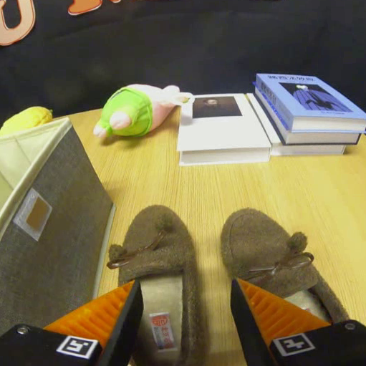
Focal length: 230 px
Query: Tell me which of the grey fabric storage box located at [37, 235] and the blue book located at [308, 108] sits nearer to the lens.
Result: the grey fabric storage box
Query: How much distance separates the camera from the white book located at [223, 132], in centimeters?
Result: 42.4 cm
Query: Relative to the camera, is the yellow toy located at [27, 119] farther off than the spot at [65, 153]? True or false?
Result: true
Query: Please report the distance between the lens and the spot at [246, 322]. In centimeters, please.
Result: 8.9 cm
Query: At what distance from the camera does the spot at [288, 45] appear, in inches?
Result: 21.8 in
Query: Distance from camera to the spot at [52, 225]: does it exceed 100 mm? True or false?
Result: true
